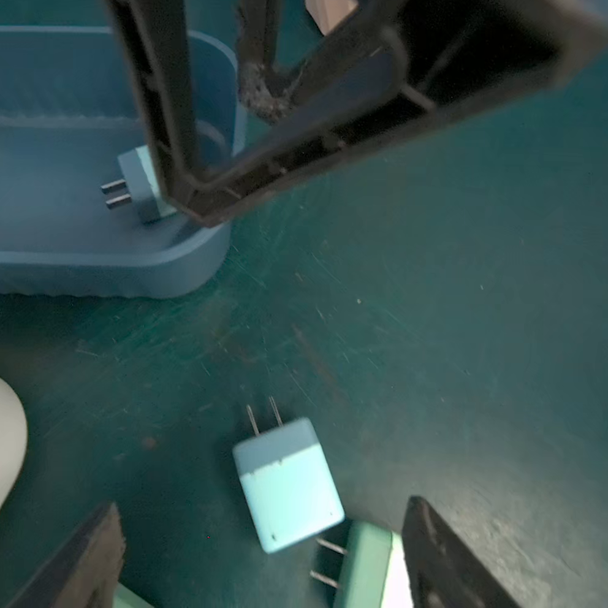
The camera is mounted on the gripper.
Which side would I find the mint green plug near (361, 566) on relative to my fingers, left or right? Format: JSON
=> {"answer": "right"}
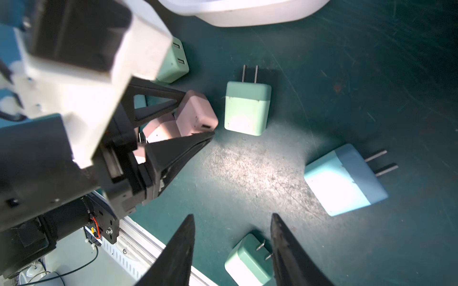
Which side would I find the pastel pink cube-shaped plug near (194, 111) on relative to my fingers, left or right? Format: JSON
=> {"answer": "left"}
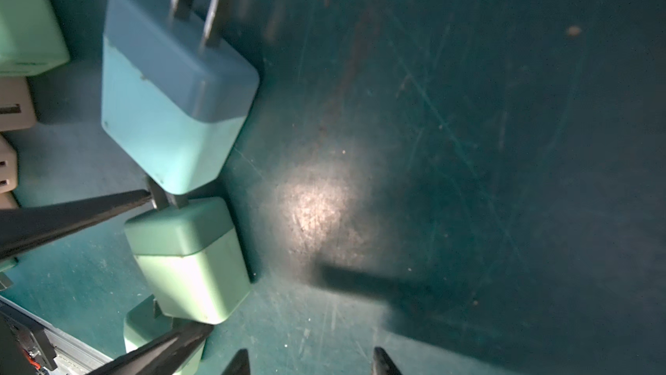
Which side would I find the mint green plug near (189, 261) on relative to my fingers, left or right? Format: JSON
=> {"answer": "left"}
